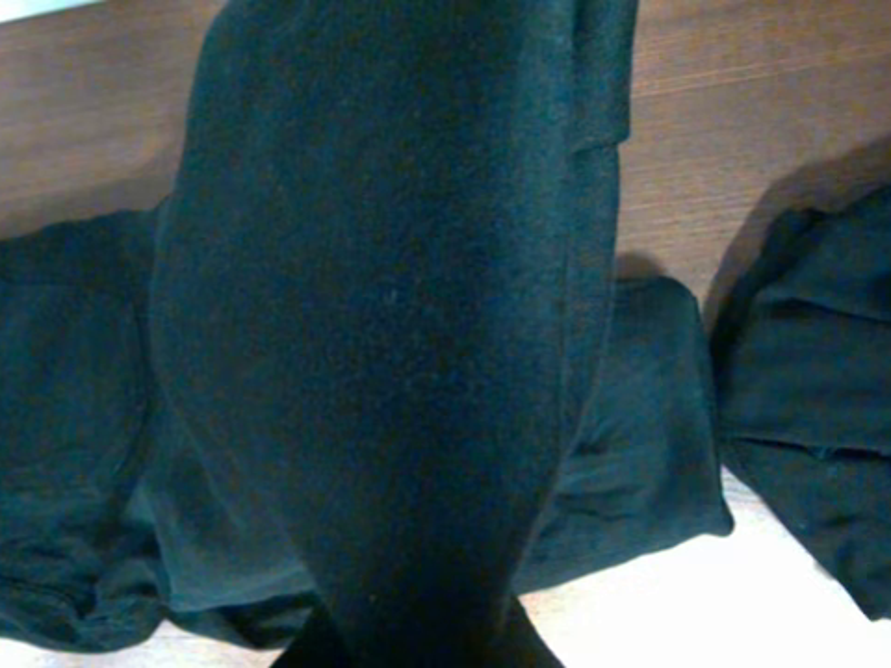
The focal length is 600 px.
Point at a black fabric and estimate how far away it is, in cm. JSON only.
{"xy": [864, 314], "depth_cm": 32.7}
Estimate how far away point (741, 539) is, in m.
0.374
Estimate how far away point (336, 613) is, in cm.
6.4
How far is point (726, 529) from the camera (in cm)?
36.2
